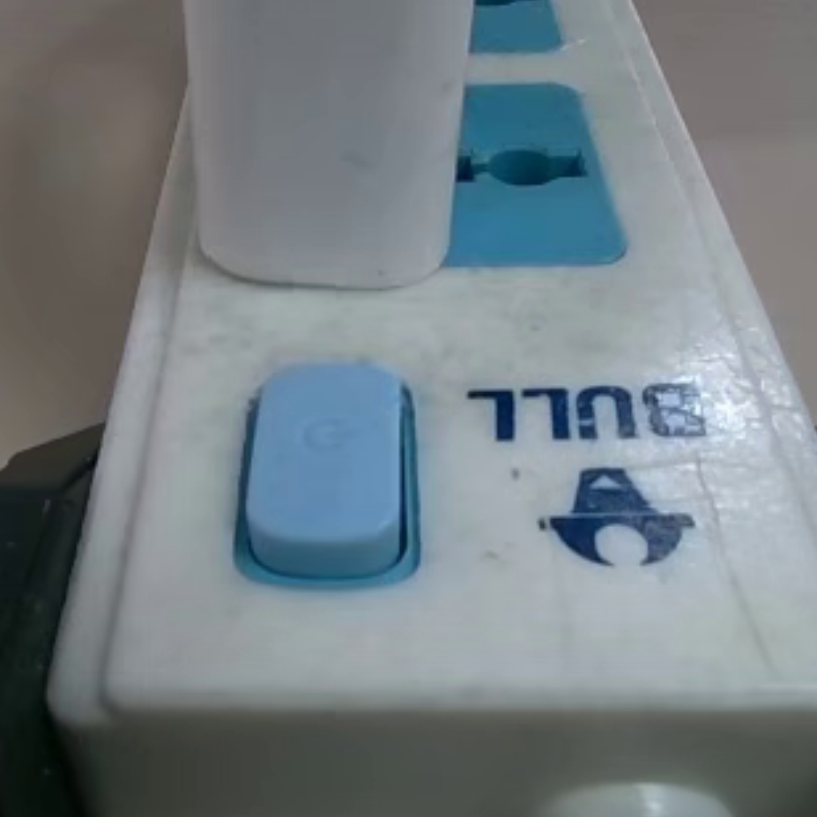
The range from the camera to the blue rocker switch is 7.5 cm.
To grasp the blue rocker switch, the gripper must open about 1.2 cm.
The charger sits 7.4 cm from the camera.
